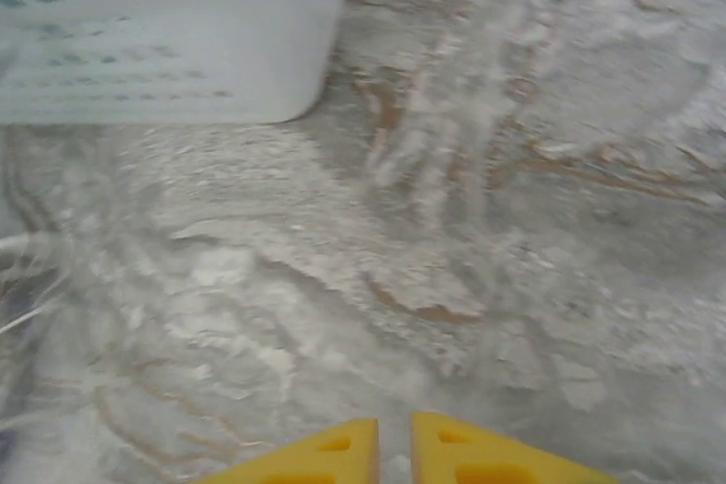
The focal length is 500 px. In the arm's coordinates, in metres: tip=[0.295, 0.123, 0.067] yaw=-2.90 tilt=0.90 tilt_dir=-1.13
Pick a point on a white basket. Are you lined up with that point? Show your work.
White basket: at (128, 34)
Spot straight below the gripper: (438, 451)
Offset right in the picture ≈ -0.061 m
Offset up in the picture ≈ 0.096 m
Picture right, in the arm's axes = (cos(yaw), sin(yaw)) = (cos(-2.90), sin(-2.90)) = (-0.971, -0.239)
Picture up, in the arm's axes = (-sin(yaw), cos(yaw)) = (0.239, -0.971)
Move = offset right × picture right + offset up × picture up = -0.061 × (-0.971, -0.239) + 0.096 × (0.239, -0.971) = (0.082, -0.079) m
Goal = tip + move = (0.295, 0.123) + (0.082, -0.079) = (0.377, 0.044) m
Length of the move = √(0.082² + (-0.079)²) = 0.114 m
Lined up (within 0.02 m)? 0.114 ≥ 0.02, so no
